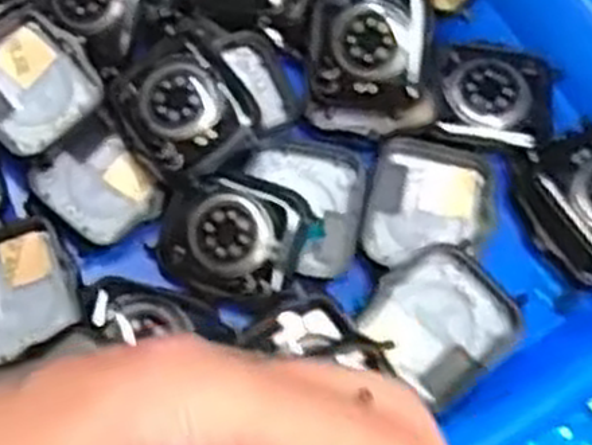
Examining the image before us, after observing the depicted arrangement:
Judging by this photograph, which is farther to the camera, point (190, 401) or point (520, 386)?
point (520, 386)

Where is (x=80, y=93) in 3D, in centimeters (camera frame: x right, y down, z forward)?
(-6.7, -4.0, 32.1)

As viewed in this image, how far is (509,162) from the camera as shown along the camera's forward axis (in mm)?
345

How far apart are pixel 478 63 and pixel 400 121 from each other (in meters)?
0.035

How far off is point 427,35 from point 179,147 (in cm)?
9.1

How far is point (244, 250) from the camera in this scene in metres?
0.314

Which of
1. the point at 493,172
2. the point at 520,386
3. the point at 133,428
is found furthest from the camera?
the point at 493,172

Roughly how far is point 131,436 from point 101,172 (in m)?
0.149

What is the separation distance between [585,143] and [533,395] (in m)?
0.081

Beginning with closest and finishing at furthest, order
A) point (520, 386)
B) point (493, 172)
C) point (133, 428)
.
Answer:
1. point (133, 428)
2. point (520, 386)
3. point (493, 172)

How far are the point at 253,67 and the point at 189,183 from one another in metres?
0.048

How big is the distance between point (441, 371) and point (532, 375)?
0.085 feet

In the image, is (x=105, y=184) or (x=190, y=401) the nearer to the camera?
(x=190, y=401)

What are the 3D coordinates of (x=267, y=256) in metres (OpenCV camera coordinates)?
(-0.009, 0.010, 0.314)

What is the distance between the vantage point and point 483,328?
0.322 m

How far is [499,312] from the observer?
12.64 inches

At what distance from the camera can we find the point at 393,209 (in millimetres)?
338

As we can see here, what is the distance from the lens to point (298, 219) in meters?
0.318

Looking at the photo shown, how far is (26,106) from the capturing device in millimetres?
323

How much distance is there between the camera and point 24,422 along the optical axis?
201 mm

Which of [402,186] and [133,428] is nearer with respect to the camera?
[133,428]

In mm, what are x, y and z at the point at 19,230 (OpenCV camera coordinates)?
(-86, 3, 320)

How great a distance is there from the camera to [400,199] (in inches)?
13.33
